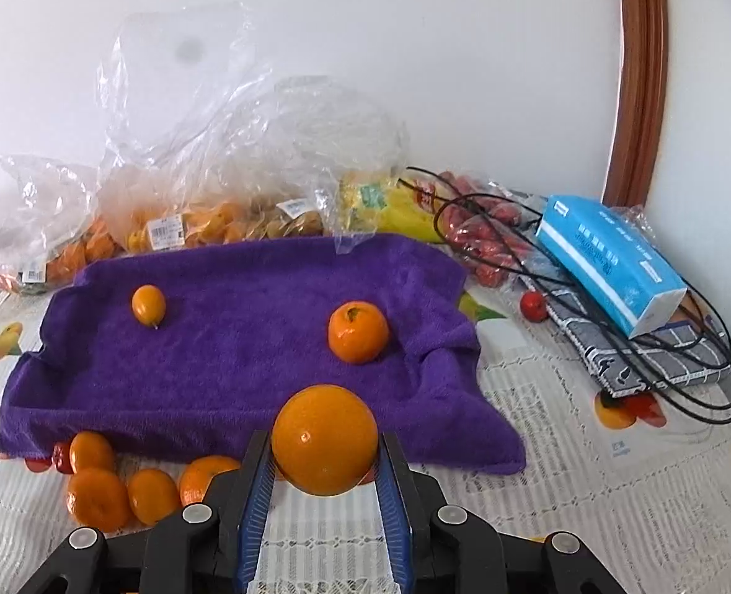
Give me the depth of point (17, 311). (Unit: millimetres)
Answer:
The depth is 336 millimetres.
From the viewpoint of this shot, is point (260, 369) under 140 millimetres away? Answer yes or no.
Answer:
no
For point (348, 247) and point (541, 519), whose distance to the camera is larger?
Answer:
My answer is point (348, 247).
What margin of depth does point (556, 139) have over point (209, 413)? (Unit: millimetres)
Answer:
Estimated 296 millimetres.
Estimate the camera's range to point (453, 115). (Unit: millimetres)
Answer:
Its depth is about 472 millimetres.
